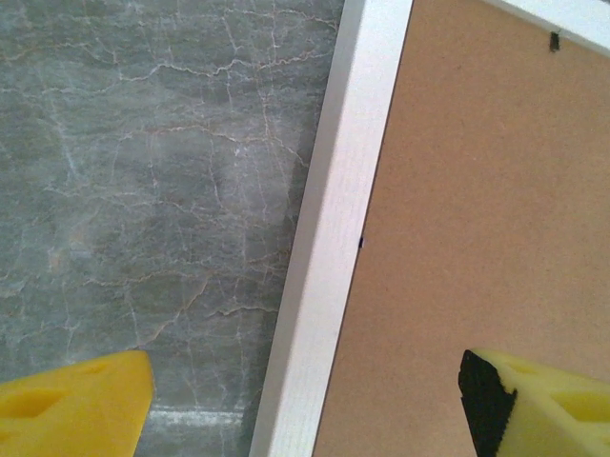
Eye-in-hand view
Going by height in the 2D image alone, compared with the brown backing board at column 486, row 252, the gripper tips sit lower.
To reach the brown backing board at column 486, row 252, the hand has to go right.
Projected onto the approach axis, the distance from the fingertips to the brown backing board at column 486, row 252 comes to 80 mm.
